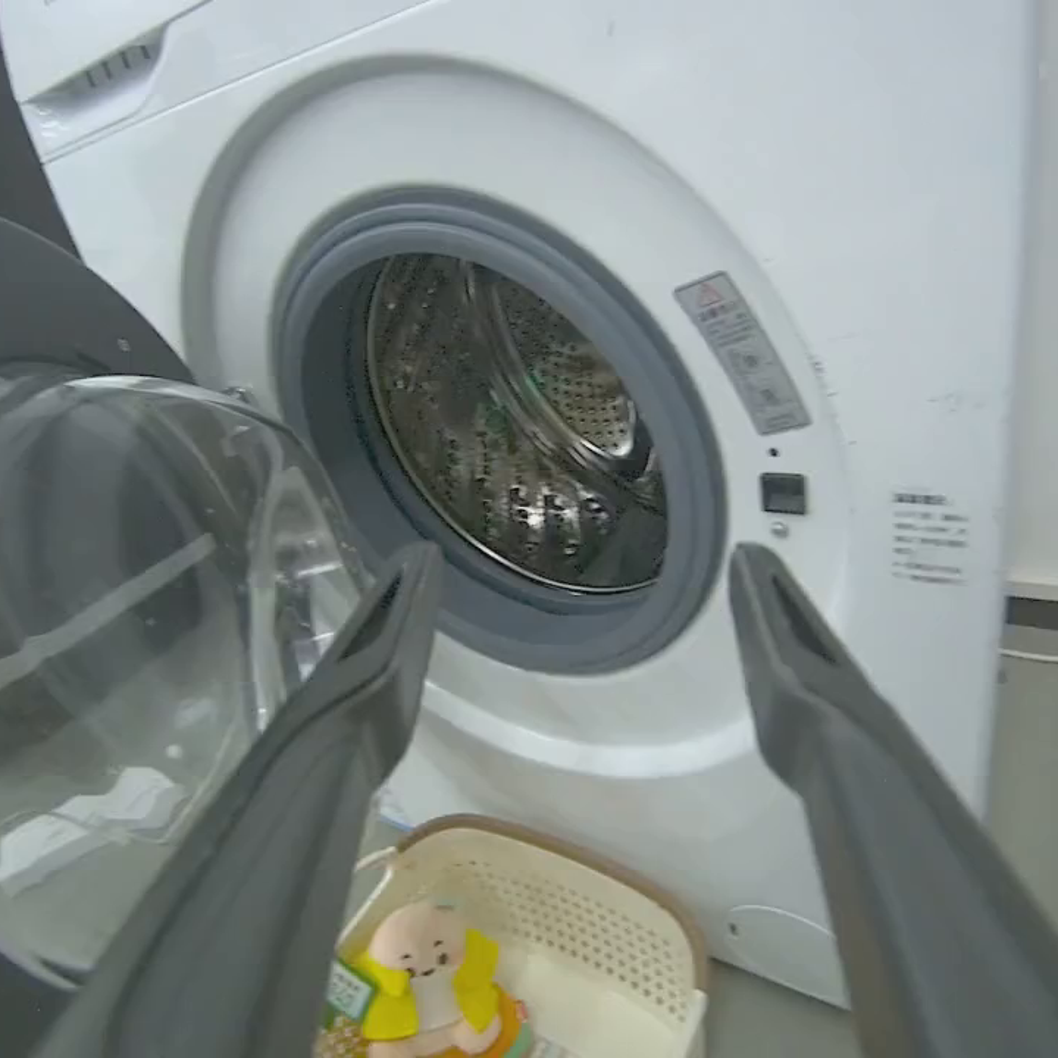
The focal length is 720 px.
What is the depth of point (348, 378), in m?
0.548
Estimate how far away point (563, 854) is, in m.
0.593
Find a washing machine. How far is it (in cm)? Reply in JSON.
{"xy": [585, 247], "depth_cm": 34.5}
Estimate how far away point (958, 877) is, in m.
0.059
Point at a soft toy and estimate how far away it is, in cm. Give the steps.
Position in the image: (428, 964)
Opposite edges: (370, 983), (492, 976)
Size in pixels = √((492 - 370)² + (983 - 976)²) = 122 px
True size ≈ 9.5 cm
Distance = focal length · true size / size in pixels = 720 · 9.5 / 122 = 56.1 cm
